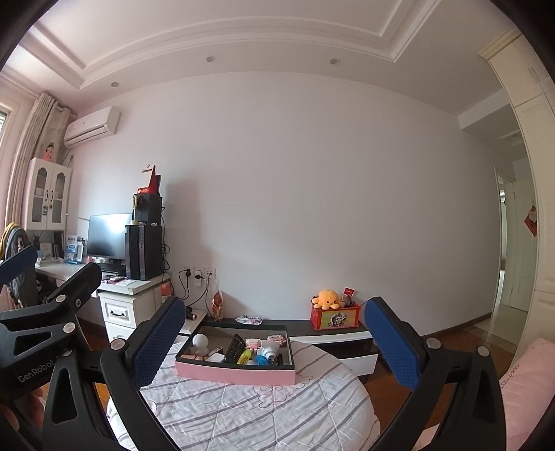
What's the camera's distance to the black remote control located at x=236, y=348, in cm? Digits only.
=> 51.7
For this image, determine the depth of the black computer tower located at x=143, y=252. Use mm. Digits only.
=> 1191
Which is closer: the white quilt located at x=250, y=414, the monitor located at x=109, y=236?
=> white quilt
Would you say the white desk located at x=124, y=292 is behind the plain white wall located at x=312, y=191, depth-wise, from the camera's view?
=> No
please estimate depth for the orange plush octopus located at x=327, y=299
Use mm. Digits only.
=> 1373
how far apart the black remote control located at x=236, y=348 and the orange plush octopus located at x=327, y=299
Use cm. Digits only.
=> 98.3
